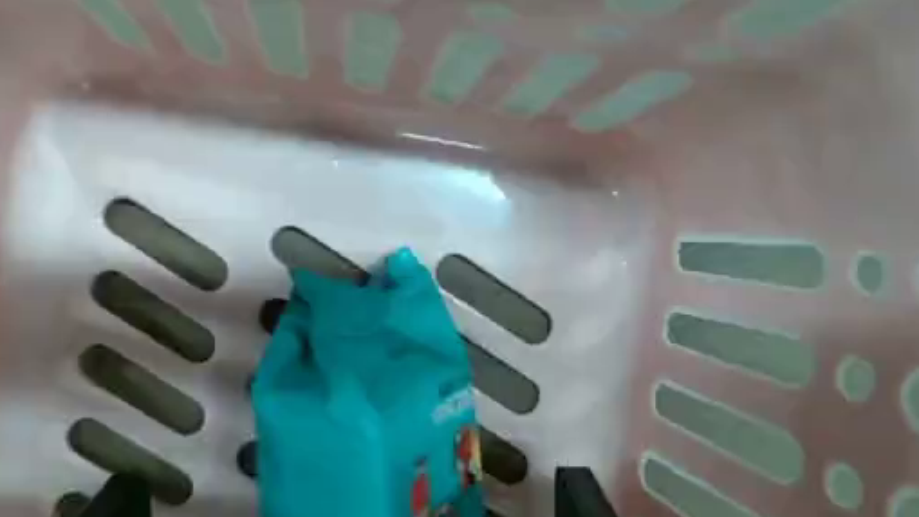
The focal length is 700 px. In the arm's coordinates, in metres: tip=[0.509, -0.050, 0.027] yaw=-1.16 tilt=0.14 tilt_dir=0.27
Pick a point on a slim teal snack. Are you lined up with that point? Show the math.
Slim teal snack: pixel (358, 490)
Going straight down, the gripper lands at: (359, 476)
Gap right in the image ~ 0.002 m
Gap up in the image ~ 0.007 m
Image right, in the arm's axes = (cos(yaw), sin(yaw)) = (cos(-1.16), sin(-1.16)) = (0.399, -0.917)
Image up, in the arm's axes = (-sin(yaw), cos(yaw)) = (0.917, 0.399)
Move = gap right * image right + gap up * image up = 0.002 * (0.399, -0.917) + 0.007 * (0.917, 0.399) = (0.007, 0.001) m
New position = tip + move = (0.509, -0.050) + (0.007, 0.001) = (0.516, -0.049) m
Distance to move = sqrt(0.007**2 + 0.001**2) = 0.007 m
Lined up (within 0.02 m)? 0.007 < 0.02, so yes
